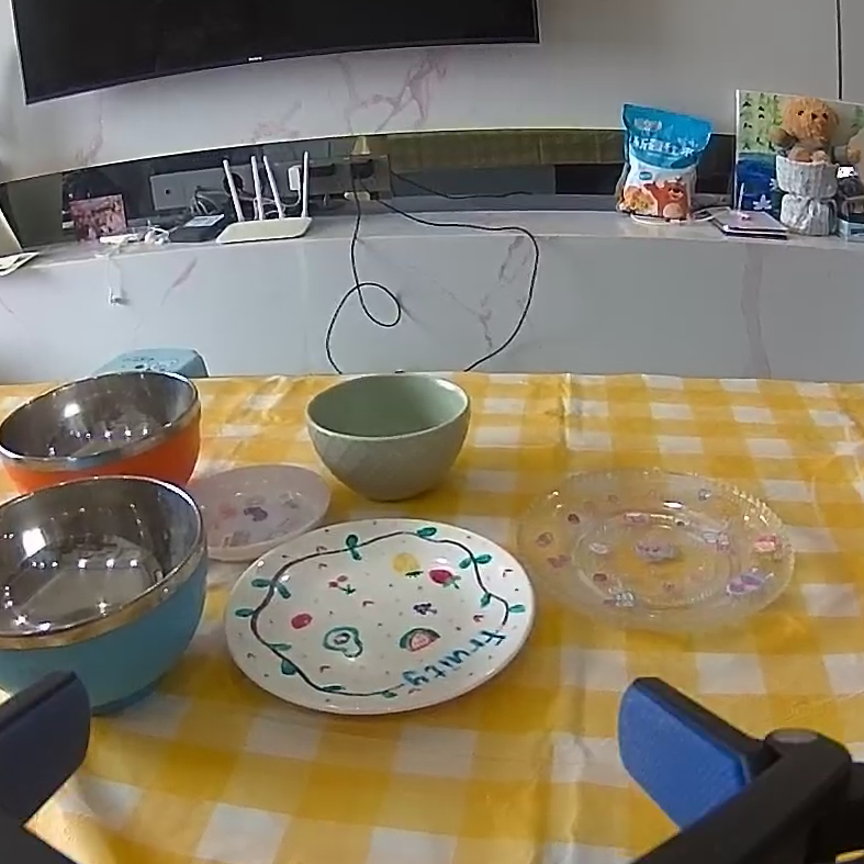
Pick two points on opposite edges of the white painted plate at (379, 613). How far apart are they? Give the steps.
Actual size ≈ 14.3 cm
Edge pixels: (225, 617), (534, 617)
Apparent size = 534 - 225 = 309 px
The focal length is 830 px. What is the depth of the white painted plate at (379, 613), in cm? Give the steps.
Depth = focal length × actual size / apparent size = 830 × 14.3 / 309 = 38.4 cm
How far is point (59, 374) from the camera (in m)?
1.863
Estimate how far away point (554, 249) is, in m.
1.516
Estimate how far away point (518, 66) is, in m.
1.573
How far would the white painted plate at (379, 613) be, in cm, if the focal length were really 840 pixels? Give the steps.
Depth = focal length × actual size / apparent size = 840 × 14.3 / 309 = 38.9 cm
